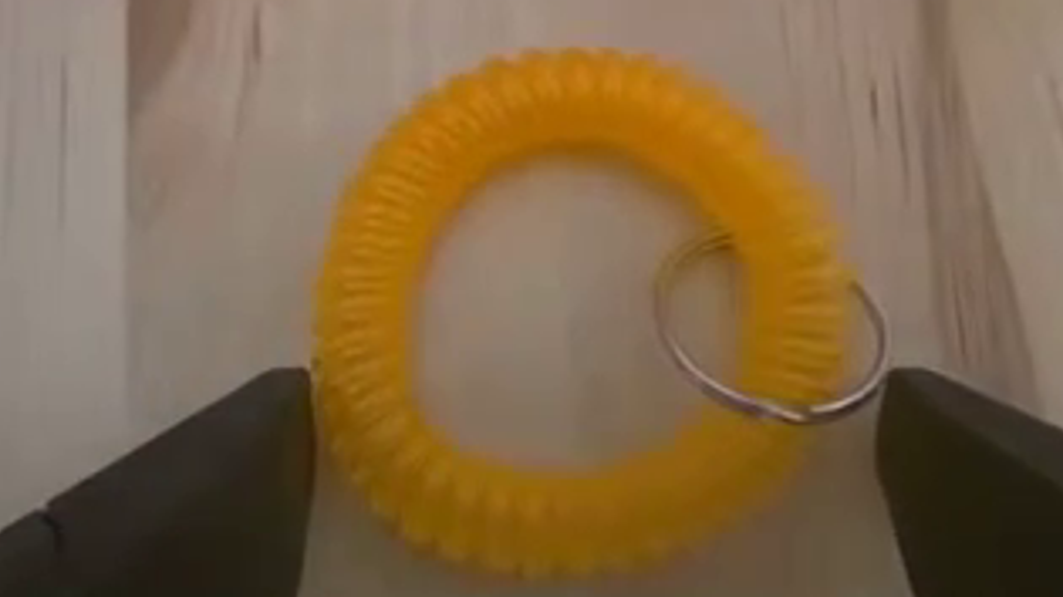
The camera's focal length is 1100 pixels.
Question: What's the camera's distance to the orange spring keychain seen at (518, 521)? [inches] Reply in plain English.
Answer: The orange spring keychain seen at (518, 521) is at a depth of 4.2 in.

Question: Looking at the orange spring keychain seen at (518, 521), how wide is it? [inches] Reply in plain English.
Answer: In reality, the orange spring keychain seen at (518, 521) is 2.2 in wide.

